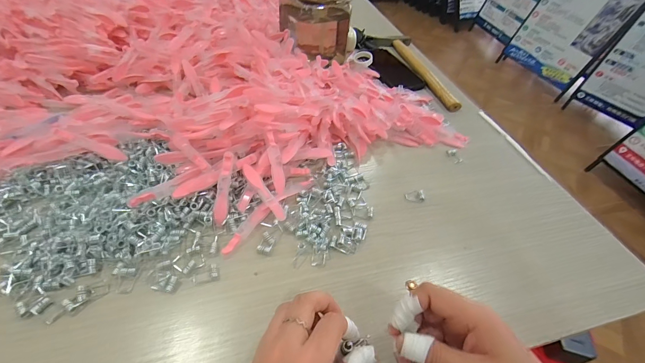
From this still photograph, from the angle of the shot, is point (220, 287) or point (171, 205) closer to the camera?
point (220, 287)

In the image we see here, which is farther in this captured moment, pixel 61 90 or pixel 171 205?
pixel 61 90

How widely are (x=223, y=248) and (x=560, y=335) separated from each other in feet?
1.067

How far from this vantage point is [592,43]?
183.2cm

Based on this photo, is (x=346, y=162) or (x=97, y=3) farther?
(x=97, y=3)

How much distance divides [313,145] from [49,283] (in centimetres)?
29.9

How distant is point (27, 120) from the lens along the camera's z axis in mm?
392

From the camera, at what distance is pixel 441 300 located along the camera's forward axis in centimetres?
22.6

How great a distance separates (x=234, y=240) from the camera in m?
0.310

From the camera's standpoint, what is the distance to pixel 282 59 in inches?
18.89

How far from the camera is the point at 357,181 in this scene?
38.3 cm

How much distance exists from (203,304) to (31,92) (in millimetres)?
422

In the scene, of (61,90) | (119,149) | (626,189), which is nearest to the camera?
(119,149)

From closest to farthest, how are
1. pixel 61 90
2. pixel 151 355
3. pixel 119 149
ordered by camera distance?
pixel 151 355
pixel 119 149
pixel 61 90

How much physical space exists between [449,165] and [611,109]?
2057mm

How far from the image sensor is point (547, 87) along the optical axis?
6.450ft

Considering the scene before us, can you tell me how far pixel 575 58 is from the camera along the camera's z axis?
187.8cm

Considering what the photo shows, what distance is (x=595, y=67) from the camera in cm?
181.7

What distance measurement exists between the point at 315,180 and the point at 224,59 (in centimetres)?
24.6

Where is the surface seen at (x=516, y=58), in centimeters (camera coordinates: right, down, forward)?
(141.1, -89.5, 219.6)

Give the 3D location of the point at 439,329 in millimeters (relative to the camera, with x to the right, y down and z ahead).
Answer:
(95, 119, 244)

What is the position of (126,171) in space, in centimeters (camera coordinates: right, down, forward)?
(-22.2, -1.1, 34.3)

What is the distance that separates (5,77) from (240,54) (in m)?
0.322
